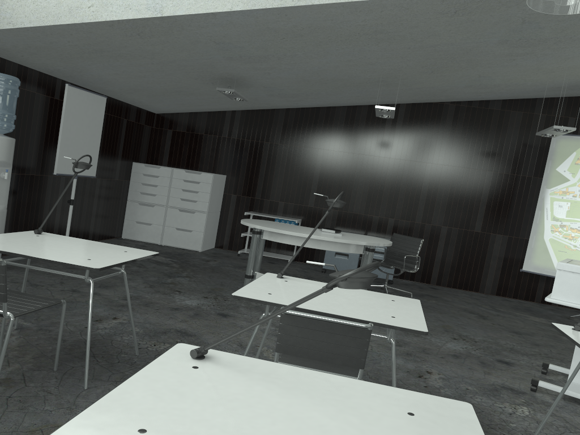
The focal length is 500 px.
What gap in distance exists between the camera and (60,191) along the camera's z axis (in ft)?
19.8

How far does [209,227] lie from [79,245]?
4.55 metres

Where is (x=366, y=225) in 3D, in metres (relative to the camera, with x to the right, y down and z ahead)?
(1.14, 0.11, 7.53)

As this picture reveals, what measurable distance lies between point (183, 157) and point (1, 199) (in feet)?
12.1

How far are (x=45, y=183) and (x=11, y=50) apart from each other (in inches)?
64.5

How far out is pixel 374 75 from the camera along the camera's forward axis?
5.67 metres

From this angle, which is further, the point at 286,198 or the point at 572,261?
the point at 286,198

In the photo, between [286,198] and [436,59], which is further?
[286,198]

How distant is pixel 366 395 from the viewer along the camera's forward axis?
1400 millimetres

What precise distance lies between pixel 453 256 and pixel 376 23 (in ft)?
14.1

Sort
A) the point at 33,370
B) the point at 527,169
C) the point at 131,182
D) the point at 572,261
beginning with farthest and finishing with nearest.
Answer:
the point at 131,182 → the point at 527,169 → the point at 572,261 → the point at 33,370

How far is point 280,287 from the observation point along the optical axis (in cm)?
263

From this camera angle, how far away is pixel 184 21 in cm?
391

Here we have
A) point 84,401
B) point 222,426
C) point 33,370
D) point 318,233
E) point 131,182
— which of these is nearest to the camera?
point 222,426

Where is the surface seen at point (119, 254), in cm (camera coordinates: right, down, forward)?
(-99, 21, 291)

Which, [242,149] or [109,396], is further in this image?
[242,149]

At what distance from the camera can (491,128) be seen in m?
7.16

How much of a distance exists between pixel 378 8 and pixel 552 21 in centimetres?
145

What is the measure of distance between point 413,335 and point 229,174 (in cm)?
430

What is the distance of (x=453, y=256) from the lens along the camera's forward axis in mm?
7329

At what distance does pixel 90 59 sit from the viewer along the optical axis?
4916mm

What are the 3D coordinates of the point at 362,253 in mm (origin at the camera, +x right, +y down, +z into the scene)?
(715, 353, 4936)

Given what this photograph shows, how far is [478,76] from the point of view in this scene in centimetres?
576
